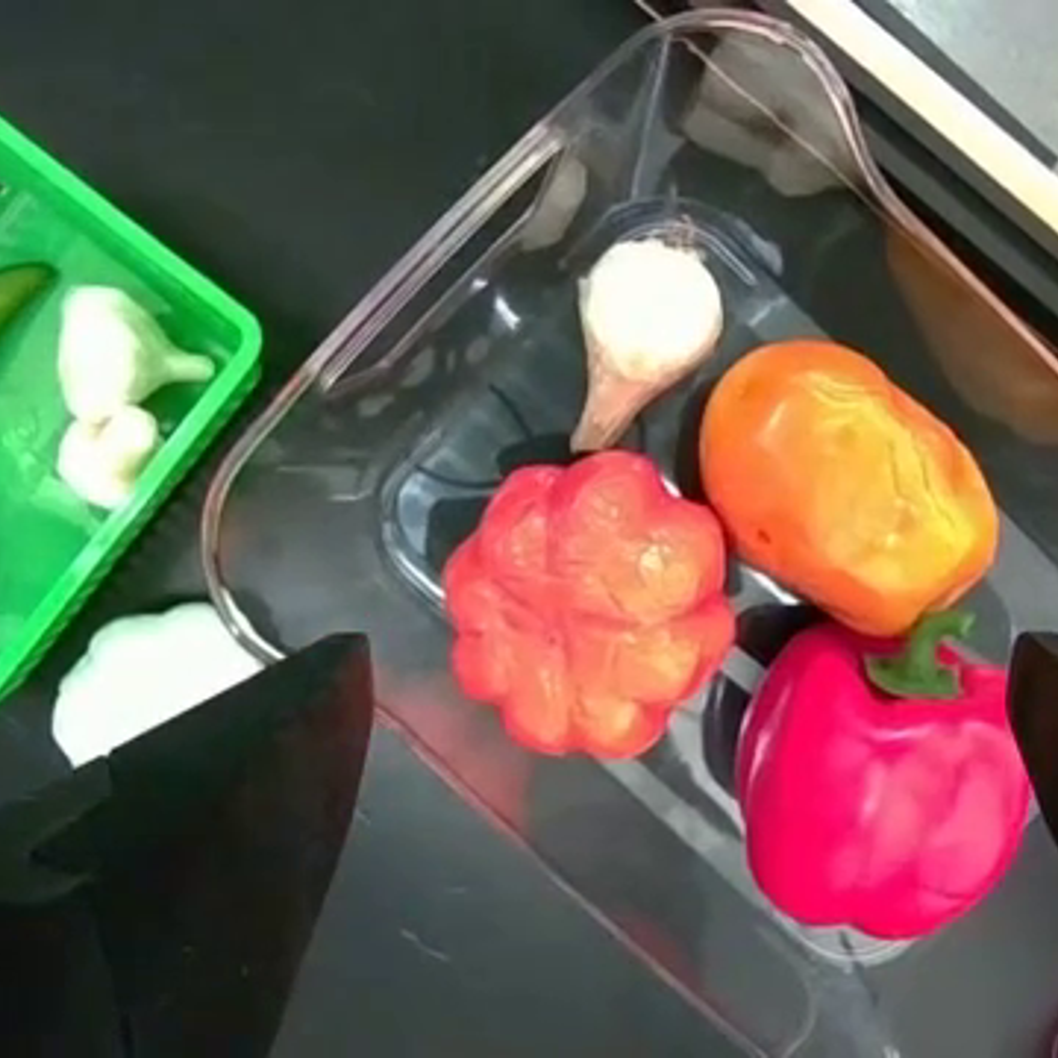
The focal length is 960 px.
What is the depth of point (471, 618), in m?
0.250
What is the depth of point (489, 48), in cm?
29.4
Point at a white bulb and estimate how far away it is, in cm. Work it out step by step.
Location: (645, 318)
Opposite edges: (582, 343), (711, 350)
Apparent span = sqrt((711 - 582)^2 + (350 - 343)^2) = 129 px
Real span ≈ 3.6 cm
Distance from the camera = focal length * real span / apparent span = 960 * 3.6 / 129 = 26.8 cm
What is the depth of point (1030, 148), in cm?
31.6
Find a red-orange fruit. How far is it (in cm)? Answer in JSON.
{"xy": [583, 601], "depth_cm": 24.0}
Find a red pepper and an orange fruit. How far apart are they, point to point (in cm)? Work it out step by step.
Red pepper: at (883, 780), depth ≈ 23.8 cm
Orange fruit: at (844, 483), depth ≈ 24.4 cm
Gap across the image ≈ 7.5 cm
Depth gap = 24.4 - 23.8 = 0.6 cm
Straight-line distance = sqrt(gap across the image^2 + depth gap^2) = sqrt(7.5^2 + 0.6^2) = 7.5 cm
